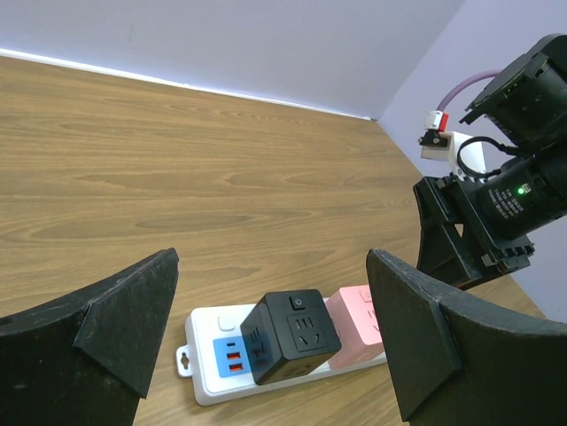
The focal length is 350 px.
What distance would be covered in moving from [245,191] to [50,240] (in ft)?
0.828

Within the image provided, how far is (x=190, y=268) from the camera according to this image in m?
0.380

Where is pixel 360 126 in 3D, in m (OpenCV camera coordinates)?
(0.188, -0.232, 0.879)

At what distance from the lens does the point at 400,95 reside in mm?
927

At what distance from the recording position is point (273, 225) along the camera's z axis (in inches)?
19.12

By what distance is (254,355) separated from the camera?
0.298 meters

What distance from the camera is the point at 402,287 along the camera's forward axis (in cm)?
10.8

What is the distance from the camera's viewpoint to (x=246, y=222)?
467mm

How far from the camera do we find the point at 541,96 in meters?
0.239

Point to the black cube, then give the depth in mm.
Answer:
[292, 335], 278 mm

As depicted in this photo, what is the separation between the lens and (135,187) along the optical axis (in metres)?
0.419

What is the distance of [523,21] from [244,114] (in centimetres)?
59.5

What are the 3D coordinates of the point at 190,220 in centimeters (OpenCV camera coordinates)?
(-11.6, 0.3, 42.5)

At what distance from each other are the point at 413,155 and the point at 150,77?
0.652 m

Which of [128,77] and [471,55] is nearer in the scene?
[128,77]

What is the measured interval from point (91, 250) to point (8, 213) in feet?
0.271

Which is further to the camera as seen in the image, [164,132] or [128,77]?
[128,77]

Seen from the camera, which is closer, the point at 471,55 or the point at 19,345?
the point at 19,345
